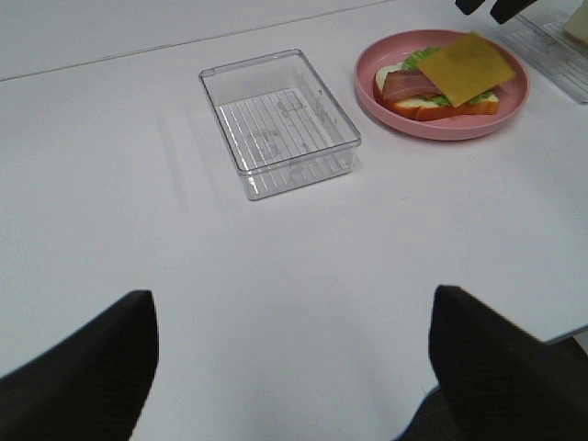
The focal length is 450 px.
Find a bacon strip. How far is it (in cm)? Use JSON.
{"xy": [402, 84], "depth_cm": 54.2}
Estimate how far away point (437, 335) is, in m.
0.12
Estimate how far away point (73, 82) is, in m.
0.63
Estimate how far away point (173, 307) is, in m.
0.40
